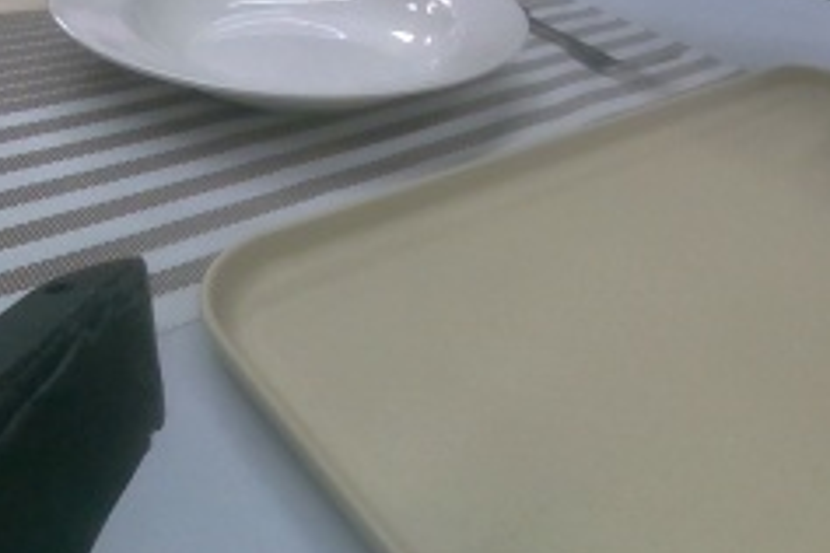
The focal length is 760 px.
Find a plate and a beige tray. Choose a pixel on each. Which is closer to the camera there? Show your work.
Plate: at (302, 19), depth ≈ 40.8 cm
Beige tray: at (551, 344), depth ≈ 22.7 cm
Compare the depths: 22.7 < 40.8
Closer to the camera: beige tray
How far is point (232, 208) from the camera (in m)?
0.270
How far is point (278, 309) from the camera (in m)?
0.225
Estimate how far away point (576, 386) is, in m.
0.214
